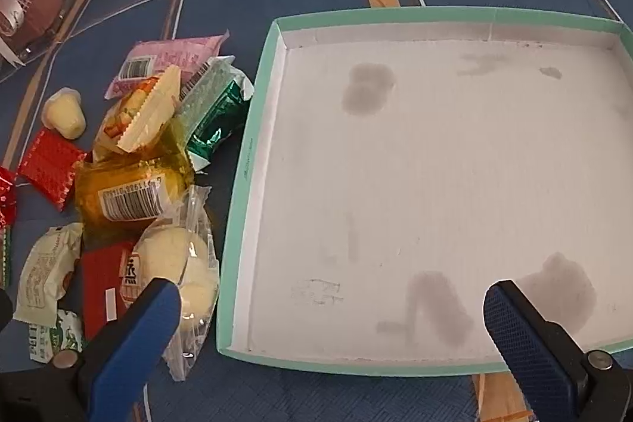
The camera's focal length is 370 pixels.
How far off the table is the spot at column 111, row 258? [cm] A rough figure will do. 2 cm
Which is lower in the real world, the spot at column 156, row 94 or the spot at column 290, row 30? The spot at column 290, row 30
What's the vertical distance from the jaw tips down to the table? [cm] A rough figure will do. 7 cm
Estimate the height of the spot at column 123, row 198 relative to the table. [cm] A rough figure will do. 4 cm
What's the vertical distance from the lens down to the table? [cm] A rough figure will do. 20 cm
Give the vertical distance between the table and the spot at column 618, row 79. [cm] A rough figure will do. 0 cm
